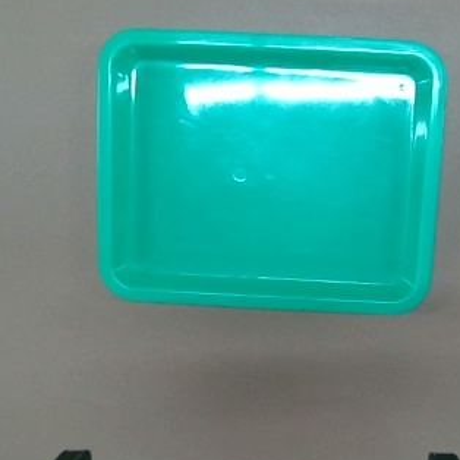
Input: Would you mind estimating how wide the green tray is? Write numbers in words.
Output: Three hundred thirty-four millimetres
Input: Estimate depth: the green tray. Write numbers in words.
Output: Five hundred seventy-eight millimetres
